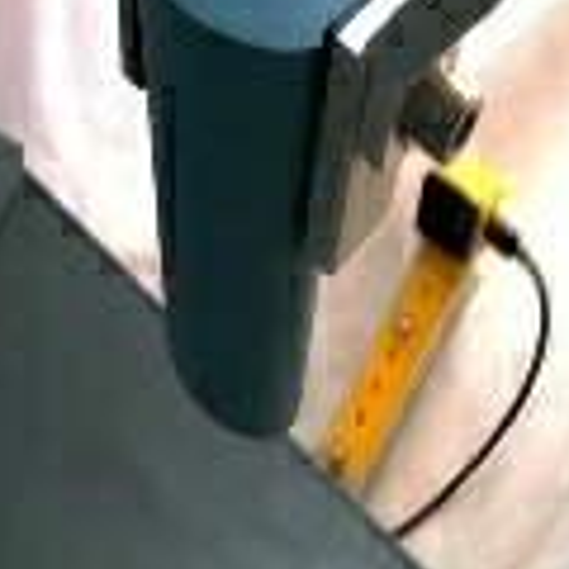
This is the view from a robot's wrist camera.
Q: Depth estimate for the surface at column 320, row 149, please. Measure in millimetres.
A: 121 millimetres
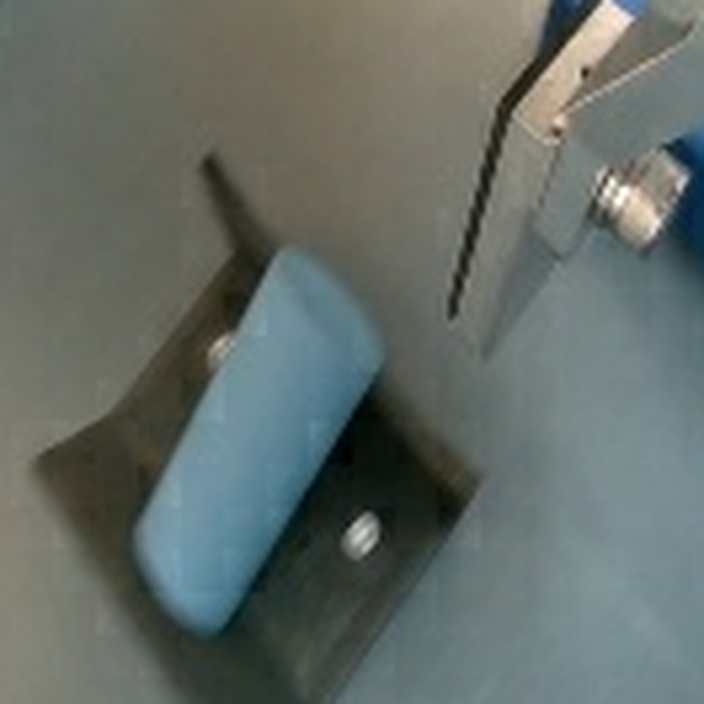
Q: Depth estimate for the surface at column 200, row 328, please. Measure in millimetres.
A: 338 millimetres
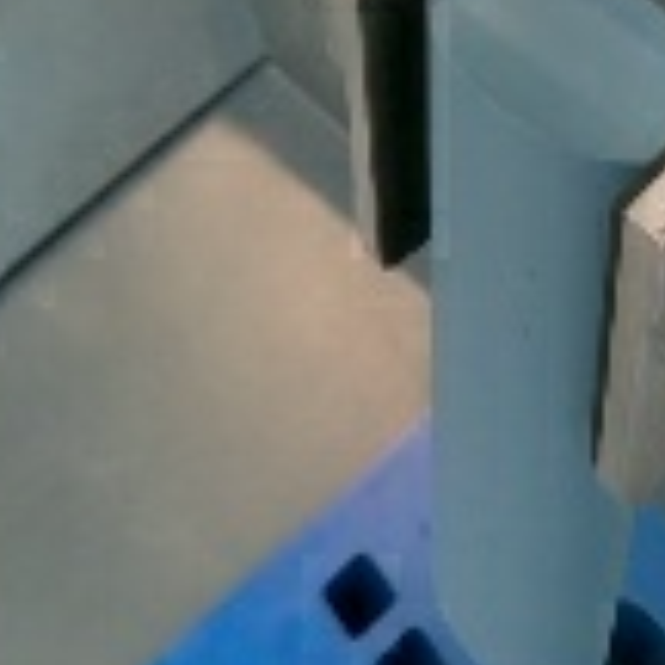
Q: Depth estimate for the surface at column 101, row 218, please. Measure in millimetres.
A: 552 millimetres
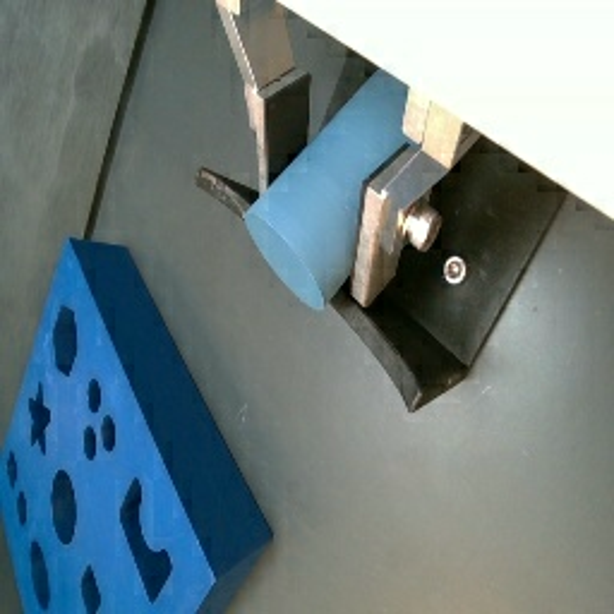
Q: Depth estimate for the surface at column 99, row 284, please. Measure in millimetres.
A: 284 millimetres
